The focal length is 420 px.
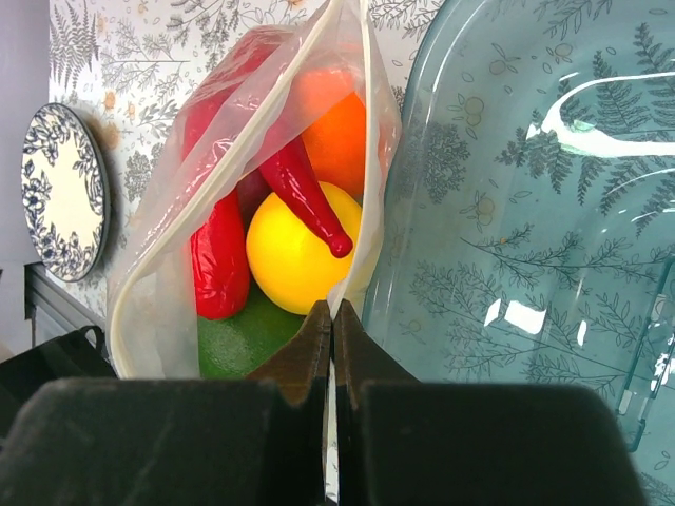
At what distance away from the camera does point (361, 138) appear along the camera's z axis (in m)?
0.197

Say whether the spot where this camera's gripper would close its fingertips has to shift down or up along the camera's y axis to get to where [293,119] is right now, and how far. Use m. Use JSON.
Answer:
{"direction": "up", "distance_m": 0.073}

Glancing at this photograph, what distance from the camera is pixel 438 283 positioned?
0.272 m

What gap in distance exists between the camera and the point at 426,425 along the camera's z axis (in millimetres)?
32

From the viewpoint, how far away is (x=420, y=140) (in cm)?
26.7

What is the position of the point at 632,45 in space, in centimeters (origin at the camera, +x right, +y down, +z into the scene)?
(14.4, -10.4, 20.1)

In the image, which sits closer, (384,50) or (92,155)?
(384,50)

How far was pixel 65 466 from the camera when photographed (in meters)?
0.030

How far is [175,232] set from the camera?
0.466ft

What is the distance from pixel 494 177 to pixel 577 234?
0.055 m

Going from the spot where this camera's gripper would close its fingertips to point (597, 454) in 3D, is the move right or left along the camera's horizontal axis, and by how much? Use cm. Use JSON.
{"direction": "right", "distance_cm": 2.1}

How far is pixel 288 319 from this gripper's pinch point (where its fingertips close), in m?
0.076

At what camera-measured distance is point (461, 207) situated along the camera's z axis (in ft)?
0.844

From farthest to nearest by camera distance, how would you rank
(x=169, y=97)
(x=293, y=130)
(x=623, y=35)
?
(x=169, y=97) > (x=623, y=35) > (x=293, y=130)

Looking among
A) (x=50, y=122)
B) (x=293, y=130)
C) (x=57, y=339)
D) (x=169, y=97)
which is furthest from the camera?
(x=50, y=122)

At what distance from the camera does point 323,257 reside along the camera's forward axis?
18.2 cm

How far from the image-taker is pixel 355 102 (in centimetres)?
19.1

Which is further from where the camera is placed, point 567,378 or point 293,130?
point 567,378

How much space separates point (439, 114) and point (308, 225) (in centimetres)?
13.5

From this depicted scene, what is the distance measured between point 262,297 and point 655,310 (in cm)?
20.2

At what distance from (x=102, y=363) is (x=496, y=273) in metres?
0.248

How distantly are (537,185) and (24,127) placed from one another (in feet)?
2.126

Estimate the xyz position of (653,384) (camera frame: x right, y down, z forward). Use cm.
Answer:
(16.4, 6.6, 21.3)

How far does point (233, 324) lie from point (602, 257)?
0.197 m

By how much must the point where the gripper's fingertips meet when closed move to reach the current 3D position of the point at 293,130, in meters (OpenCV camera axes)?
(-0.016, -0.069, 0.014)

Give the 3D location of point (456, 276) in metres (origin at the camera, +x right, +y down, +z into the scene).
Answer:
(0.076, 0.012, 0.265)

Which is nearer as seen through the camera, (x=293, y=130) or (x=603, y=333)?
(x=293, y=130)
